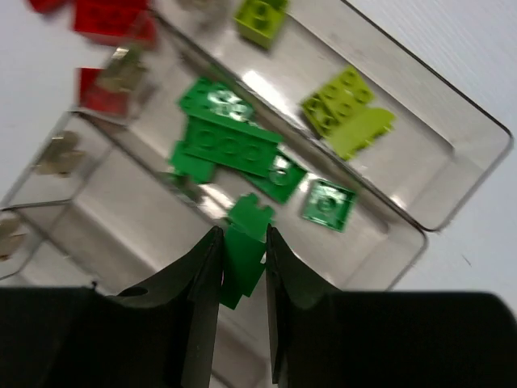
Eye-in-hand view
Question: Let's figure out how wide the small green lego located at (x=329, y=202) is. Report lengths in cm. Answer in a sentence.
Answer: The span of the small green lego located at (x=329, y=202) from edge to edge is 3.3 cm.

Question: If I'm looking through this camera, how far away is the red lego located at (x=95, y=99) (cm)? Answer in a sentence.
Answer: The camera sees the red lego located at (x=95, y=99) at a depth of 21.1 cm.

